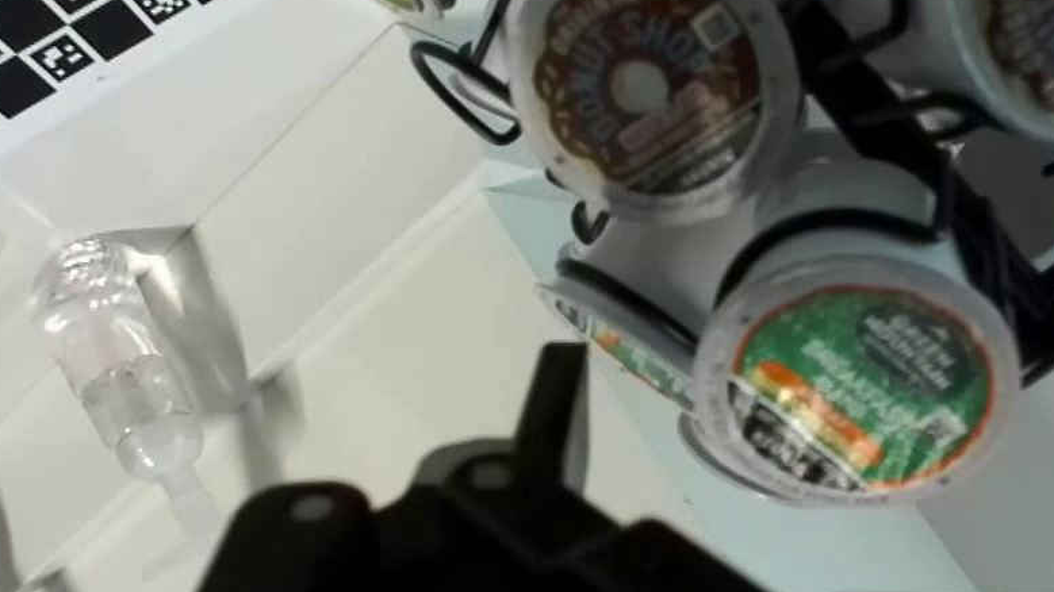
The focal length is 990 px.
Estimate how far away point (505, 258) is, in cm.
56.2
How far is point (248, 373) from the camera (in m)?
0.598
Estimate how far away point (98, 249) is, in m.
0.561
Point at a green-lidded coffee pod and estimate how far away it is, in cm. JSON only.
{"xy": [865, 392], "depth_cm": 15.2}
